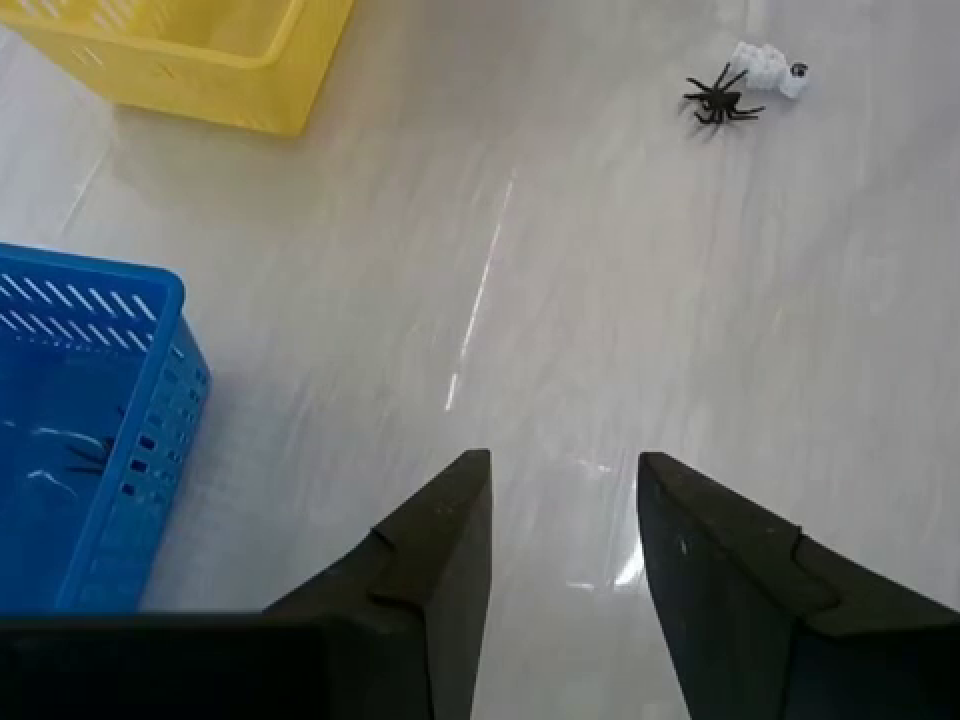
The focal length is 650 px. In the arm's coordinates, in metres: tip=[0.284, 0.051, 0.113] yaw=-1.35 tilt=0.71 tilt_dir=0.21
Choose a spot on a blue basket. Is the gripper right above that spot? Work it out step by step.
Blue basket: pixel (37, 373)
Going straight down, the gripper lands at: (535, 548)
Error right in the image ≈ -0.183 m
Error up in the image ≈ 0.061 m
Image right, in the arm's axes = (cos(yaw), sin(yaw)) = (cos(-1.35), sin(-1.35)) = (0.219, -0.976)
Image up, in the arm's axes = (-sin(yaw), cos(yaw)) = (0.976, 0.219)
Move = error right × image right + error up × image up = -0.183 × (0.219, -0.976) + 0.061 × (0.976, 0.219) = (0.019, 0.192) m
Goal = tip + move = (0.284, 0.051) + (0.019, 0.192) = (0.303, 0.243) m
Length of the move = √(0.019² + 0.192²) = 0.193 m
Lined up (within 0.02 m)? 0.193 ≥ 0.02, so no
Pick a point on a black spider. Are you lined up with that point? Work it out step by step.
Black spider: pixel (717, 101)
Going straight down, the gripper lands at: (535, 548)
Error right in the image ≈ 0.082 m
Error up in the image ≈ 0.186 m
Image right, in the arm's axes = (cos(yaw), sin(yaw)) = (cos(-1.35), sin(-1.35)) = (0.219, -0.976)
Image up, in the arm's axes = (-sin(yaw), cos(yaw)) = (0.976, 0.219)
Move = error right × image right + error up × image up = 0.082 × (0.219, -0.976) + 0.186 × (0.976, 0.219) = (0.199, -0.039) m
Goal = tip + move = (0.284, 0.051) + (0.199, -0.039) = (0.483, 0.012) m
Length of the move = √(0.199² + (-0.039)²) = 0.203 m
Lined up (within 0.02 m)? 0.203 ≥ 0.02, so no
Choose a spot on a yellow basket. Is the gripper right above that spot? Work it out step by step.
Yellow basket: pixel (219, 61)
Going straight down, the gripper lands at: (535, 548)
Error right in the image ≈ -0.106 m
Error up in the image ≈ 0.152 m
Image right, in the arm's axes = (cos(yaw), sin(yaw)) = (cos(-1.35), sin(-1.35)) = (0.219, -0.976)
Image up, in the arm's axes = (-sin(yaw), cos(yaw)) = (0.976, 0.219)
Move = error right × image right + error up × image up = -0.106 × (0.219, -0.976) + 0.152 × (0.976, 0.219) = (0.125, 0.137) m
Goal = tip + move = (0.284, 0.051) + (0.125, 0.137) = (0.409, 0.188) m
Length of the move = √(0.125² + 0.137²) = 0.185 m
Lined up (within 0.02 m)? 0.185 ≥ 0.02, so no
